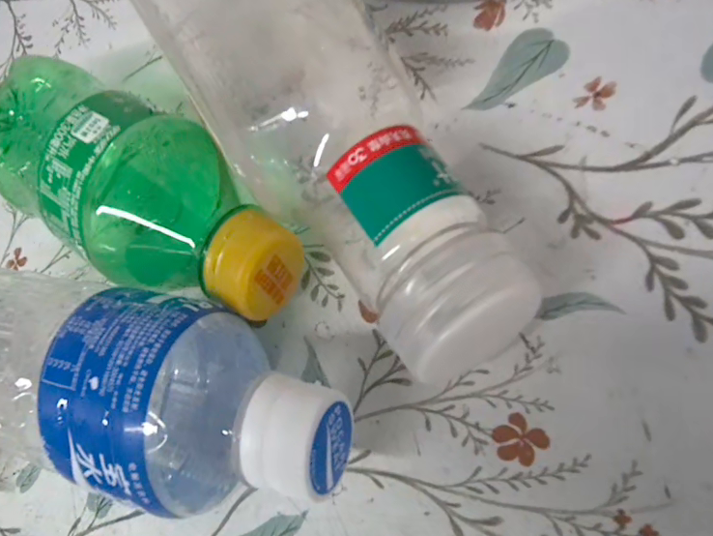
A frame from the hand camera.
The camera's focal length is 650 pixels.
Q: If the robot clears objects from right to left in the image, which does it pick first, the green bottle at x=98, y=164 or the white cap at x=297, y=418?
A: The white cap
Q: To hold on to the green bottle at x=98, y=164 with a single half-width crop, which side should I cut away, left or right?
A: Right
Q: In a top-to-bottom list of what's in the photo, would the green bottle at x=98, y=164 be placed ahead of the white cap at x=297, y=418?
A: Yes
